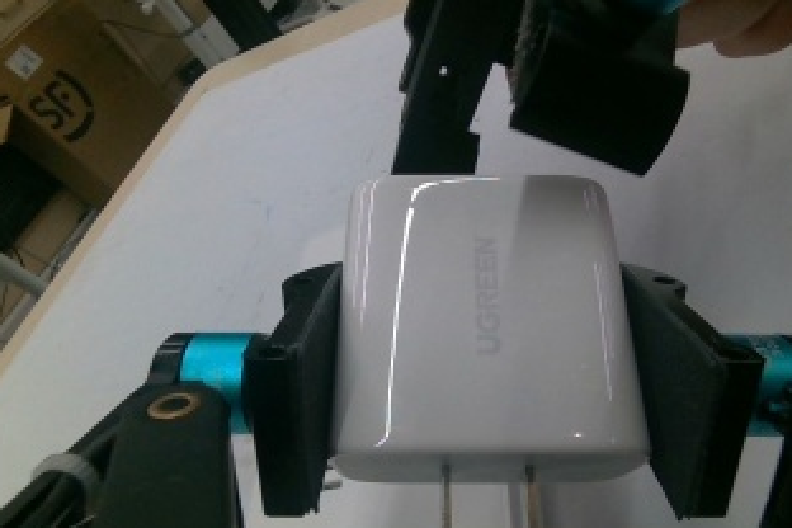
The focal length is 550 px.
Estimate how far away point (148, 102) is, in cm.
244.4
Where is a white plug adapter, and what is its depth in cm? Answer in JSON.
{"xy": [486, 374], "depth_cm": 7.5}
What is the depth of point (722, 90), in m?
0.23
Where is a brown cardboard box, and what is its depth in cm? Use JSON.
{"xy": [90, 105], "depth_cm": 223.6}
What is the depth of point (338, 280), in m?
0.09
